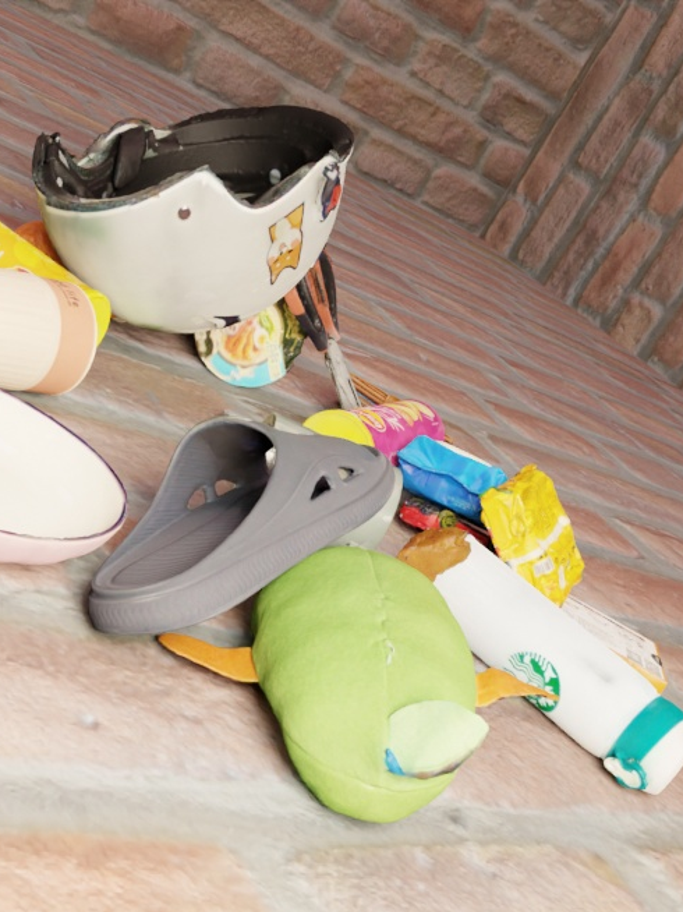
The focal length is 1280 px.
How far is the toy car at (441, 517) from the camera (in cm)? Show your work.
Edges: (397, 512), (493, 543)
True span ≈ 8.7 cm
Apparent span = √((493 - 397)² + (543 - 512)²) = 101 px
Distance = focal length × true span / apparent span = 1280 × 8.7 / 101 = 110.3 cm
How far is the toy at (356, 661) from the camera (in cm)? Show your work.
Edges: (270, 583), (442, 793)
True span ≈ 15.2 cm
Apparent span = √((442 - 270)² + (793 - 583)²) = 271 px
Distance = focal length × true span / apparent span = 1280 × 15.2 / 271 = 71.8 cm
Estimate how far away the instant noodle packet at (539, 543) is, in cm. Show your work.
Edges: (507, 479), (562, 604)
True span ≈ 11.0 cm
Apparent span = √((562 - 507)² + (604 - 479)²) = 137 px
Distance = focal length × true span / apparent span = 1280 × 11.0 / 137 = 102.8 cm
